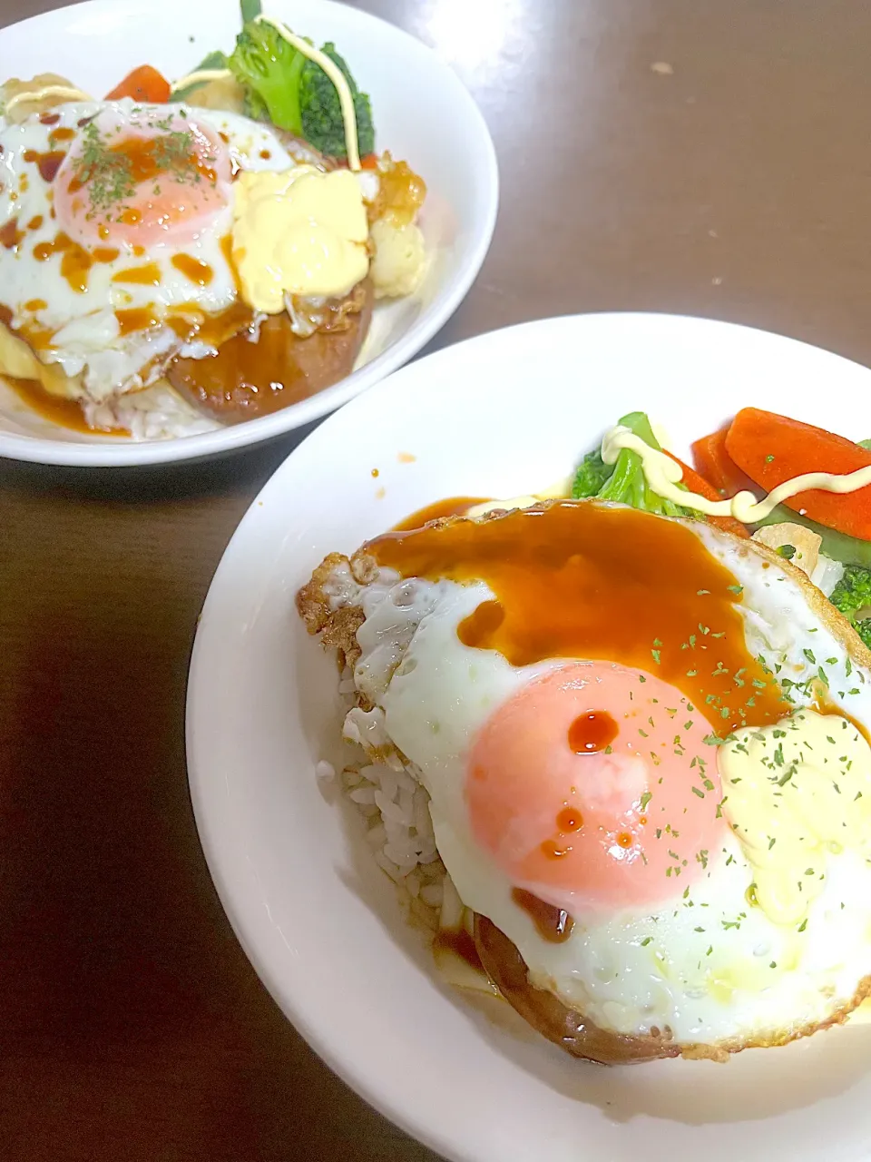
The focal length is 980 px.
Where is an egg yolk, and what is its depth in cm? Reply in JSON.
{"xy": [596, 787], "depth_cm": 15.4}
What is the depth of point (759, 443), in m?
0.21
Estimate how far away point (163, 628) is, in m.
0.22
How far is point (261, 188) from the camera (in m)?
0.24
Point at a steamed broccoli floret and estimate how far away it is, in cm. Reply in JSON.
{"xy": [298, 91], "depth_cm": 26.5}
